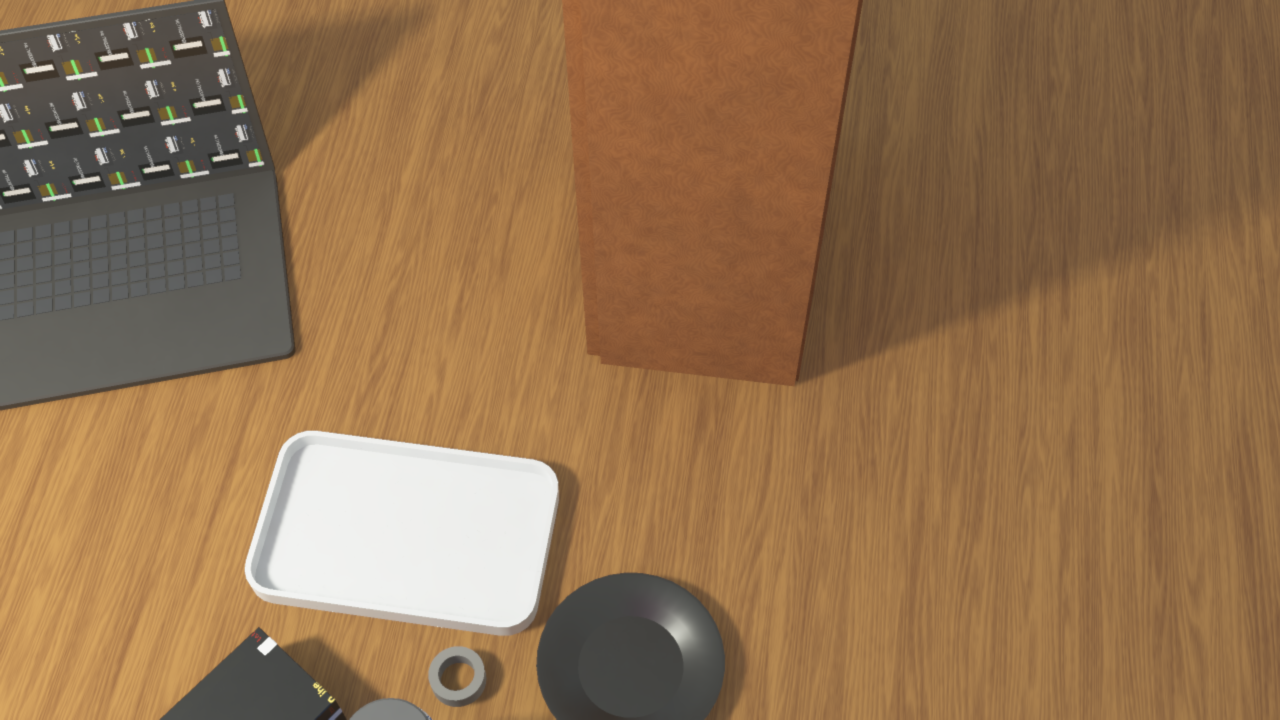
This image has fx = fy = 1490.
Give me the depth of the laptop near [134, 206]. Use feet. 5.2 feet
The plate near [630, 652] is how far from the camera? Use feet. 4.4 feet
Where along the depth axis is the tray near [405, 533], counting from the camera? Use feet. 4.6 feet
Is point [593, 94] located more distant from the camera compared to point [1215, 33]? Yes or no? no
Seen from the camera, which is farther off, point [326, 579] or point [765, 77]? point [326, 579]
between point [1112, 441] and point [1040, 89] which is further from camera point [1040, 89]
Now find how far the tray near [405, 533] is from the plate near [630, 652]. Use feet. 0.8 feet
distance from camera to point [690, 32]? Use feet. 3.5 feet
